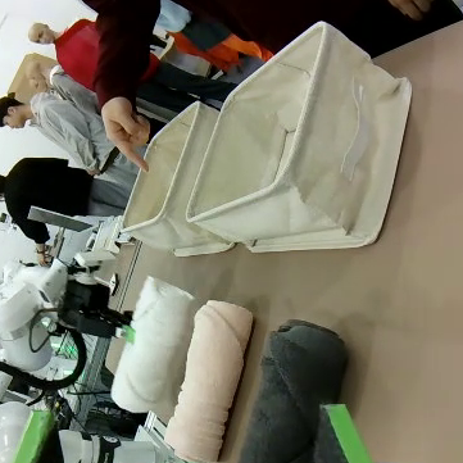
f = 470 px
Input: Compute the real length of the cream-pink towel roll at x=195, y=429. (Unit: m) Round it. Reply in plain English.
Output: From one end to the other, the cream-pink towel roll at x=195, y=429 is roughly 0.21 meters.
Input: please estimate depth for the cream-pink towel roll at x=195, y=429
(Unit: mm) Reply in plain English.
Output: Looking through the camera, the cream-pink towel roll at x=195, y=429 is about 587 millimeters away.
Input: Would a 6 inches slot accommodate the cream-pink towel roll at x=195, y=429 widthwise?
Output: yes
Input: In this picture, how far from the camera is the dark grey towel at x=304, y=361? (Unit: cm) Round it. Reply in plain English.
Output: The range from the camera to the dark grey towel at x=304, y=361 is 42 centimeters.
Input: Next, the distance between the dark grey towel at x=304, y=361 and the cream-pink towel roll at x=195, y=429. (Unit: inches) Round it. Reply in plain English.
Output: The Euclidean distance from the dark grey towel at x=304, y=361 to the cream-pink towel roll at x=195, y=429 measures 9 inches.
